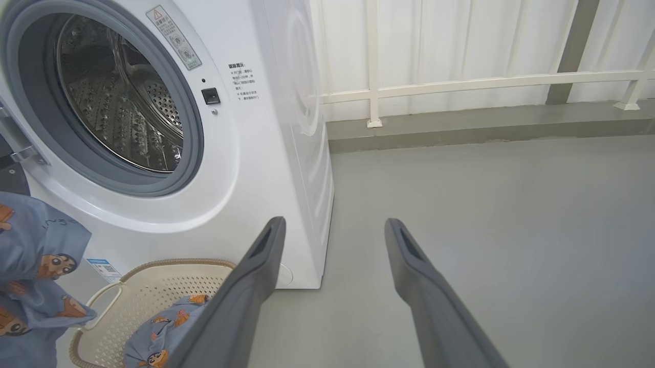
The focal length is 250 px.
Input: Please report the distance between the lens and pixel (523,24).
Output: It's roughly 93.7cm from the lens.
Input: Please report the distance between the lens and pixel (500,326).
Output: It's roughly 46.4cm from the lens.
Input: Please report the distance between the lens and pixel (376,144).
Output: It's roughly 111.0cm from the lens.
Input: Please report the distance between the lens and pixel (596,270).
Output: It's roughly 51.8cm from the lens.
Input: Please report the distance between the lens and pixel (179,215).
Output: It's roughly 50.7cm from the lens.
